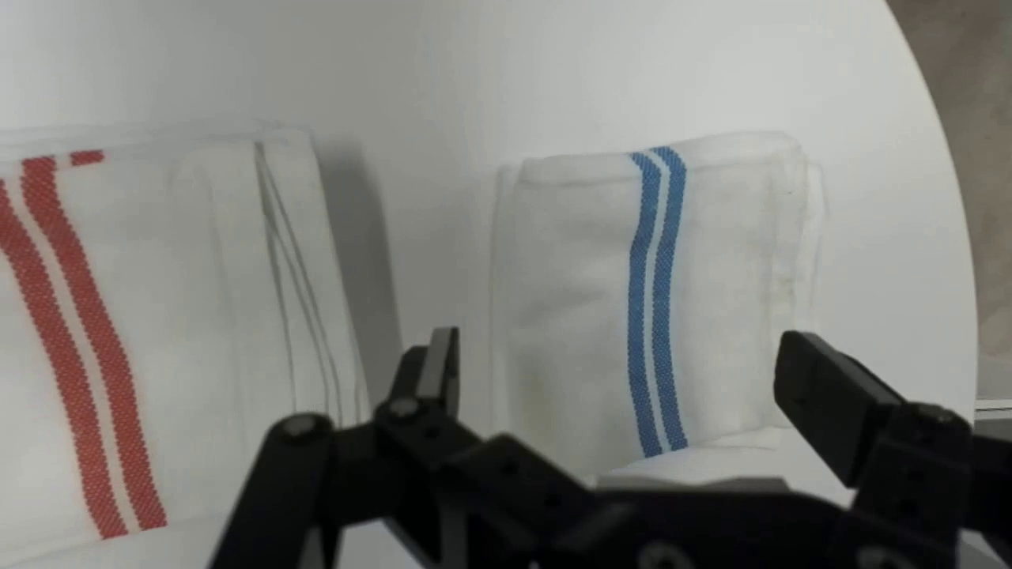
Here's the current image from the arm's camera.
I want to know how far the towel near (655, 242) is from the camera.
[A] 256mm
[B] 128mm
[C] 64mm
A
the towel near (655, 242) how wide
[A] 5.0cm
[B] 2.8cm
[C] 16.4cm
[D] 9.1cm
C
